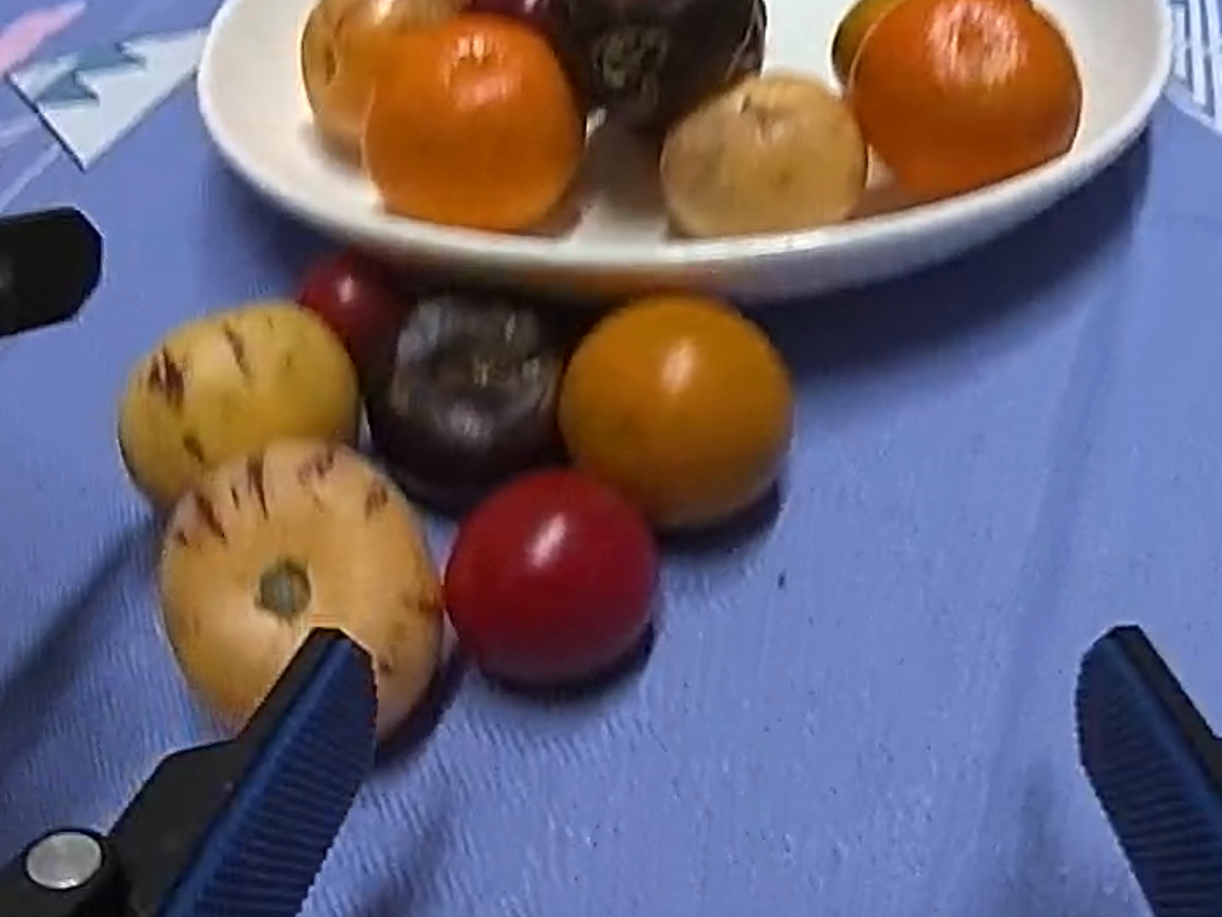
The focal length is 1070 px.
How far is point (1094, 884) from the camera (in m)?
0.135
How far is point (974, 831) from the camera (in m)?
0.143
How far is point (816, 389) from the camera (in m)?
0.206
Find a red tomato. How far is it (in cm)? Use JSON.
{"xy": [551, 575], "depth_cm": 15.1}
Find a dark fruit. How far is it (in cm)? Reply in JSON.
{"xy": [656, 11], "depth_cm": 20.1}
